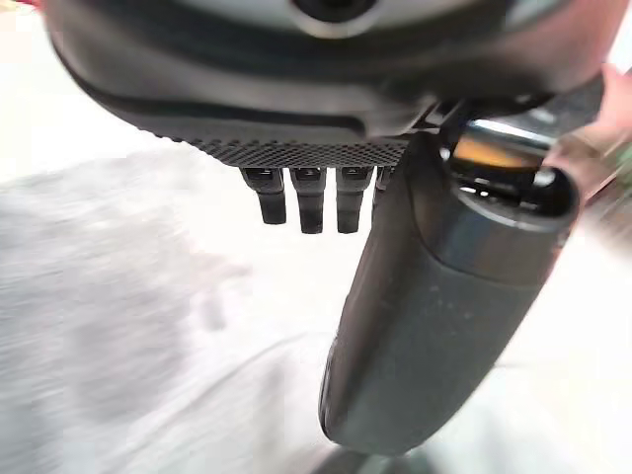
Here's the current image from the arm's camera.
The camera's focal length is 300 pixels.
The distance between the camera and point 136,414 comes out to 15.5 inches.
Of point 96,415 and point 71,227, the one with the larger depth is point 71,227.
Point 202,454 lies at a distance from point 71,227 of about 17.9 inches.
From the lens, point 202,454 is about 15.5 inches away.
The distance between the lens and point 345,57 is 1.7 inches.
Point 214,393 is at a depth of 17.6 inches.
From the lens, point 150,415 is about 15.7 inches away.
